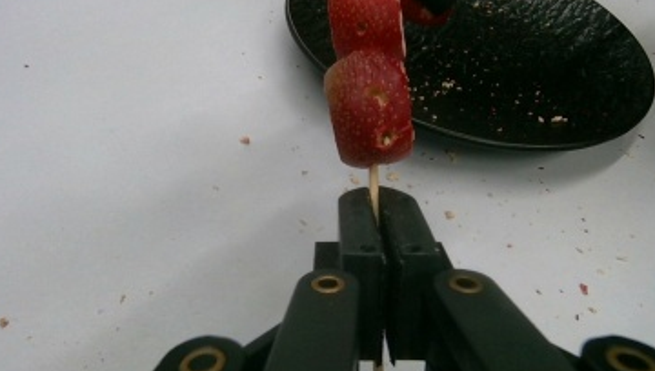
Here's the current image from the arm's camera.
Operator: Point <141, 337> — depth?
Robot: 126 millimetres.
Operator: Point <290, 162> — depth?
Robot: 178 millimetres.
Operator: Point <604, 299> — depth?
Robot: 148 millimetres.
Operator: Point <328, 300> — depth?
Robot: 67 millimetres.
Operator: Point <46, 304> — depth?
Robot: 130 millimetres.
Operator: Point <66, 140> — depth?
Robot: 174 millimetres.
